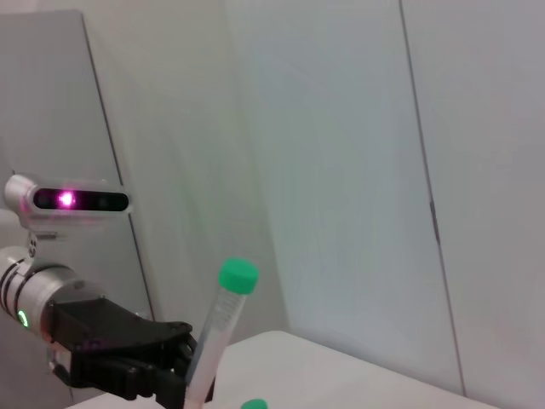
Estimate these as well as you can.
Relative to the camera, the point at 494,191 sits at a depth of 19.9 in.
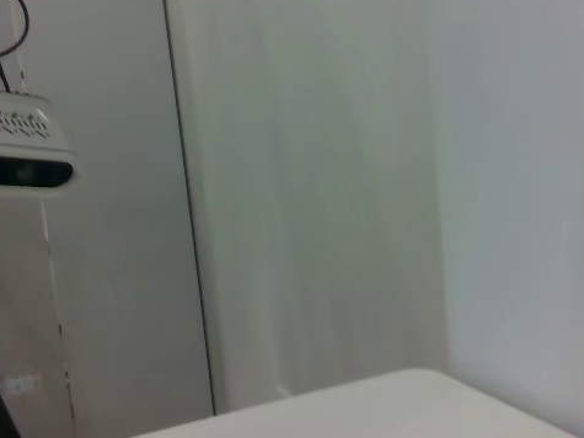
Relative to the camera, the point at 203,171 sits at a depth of 66.5 in.
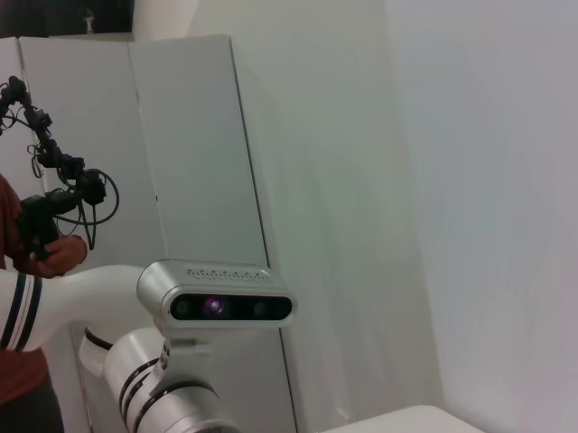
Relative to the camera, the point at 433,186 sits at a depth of 30.3 in.
